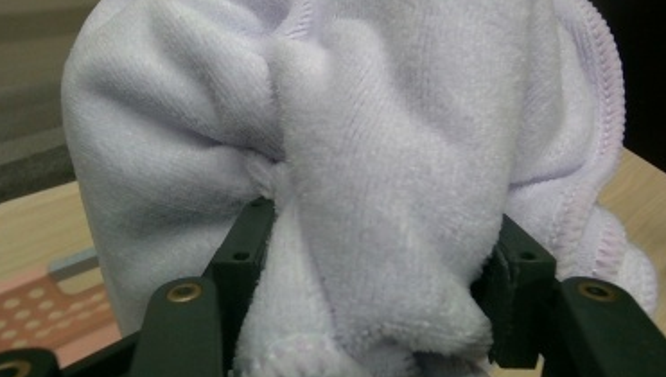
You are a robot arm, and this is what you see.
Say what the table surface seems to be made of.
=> It seems to be made of light wood or a wood-look material.
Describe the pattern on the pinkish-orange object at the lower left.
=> Rows of pale round dots or holes.
How far into the scene is point (248, 99), counting from the camera? Round it. Tell me briefly.
=> It's about 0.09 m away.
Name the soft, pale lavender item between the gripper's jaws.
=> A cloth or towel.
